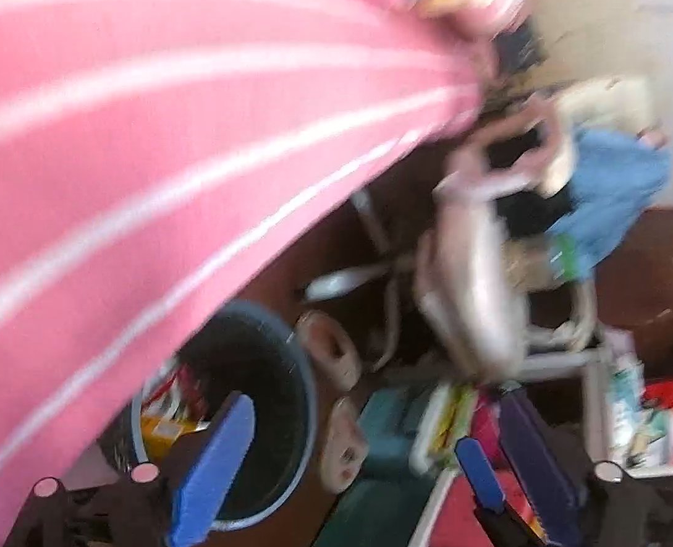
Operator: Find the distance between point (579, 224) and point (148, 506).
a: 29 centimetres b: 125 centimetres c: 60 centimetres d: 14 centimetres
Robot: b
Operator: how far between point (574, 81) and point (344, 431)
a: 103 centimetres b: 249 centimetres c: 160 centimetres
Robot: c
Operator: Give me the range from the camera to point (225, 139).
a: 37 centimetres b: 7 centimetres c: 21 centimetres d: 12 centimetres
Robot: c
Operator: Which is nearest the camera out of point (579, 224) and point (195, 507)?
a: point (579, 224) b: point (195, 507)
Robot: b
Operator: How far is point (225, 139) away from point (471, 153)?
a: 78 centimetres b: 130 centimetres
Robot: a
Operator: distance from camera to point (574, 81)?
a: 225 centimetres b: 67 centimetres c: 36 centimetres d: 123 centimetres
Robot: d
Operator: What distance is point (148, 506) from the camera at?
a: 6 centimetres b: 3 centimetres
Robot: a
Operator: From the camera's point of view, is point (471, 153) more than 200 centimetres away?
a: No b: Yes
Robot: a
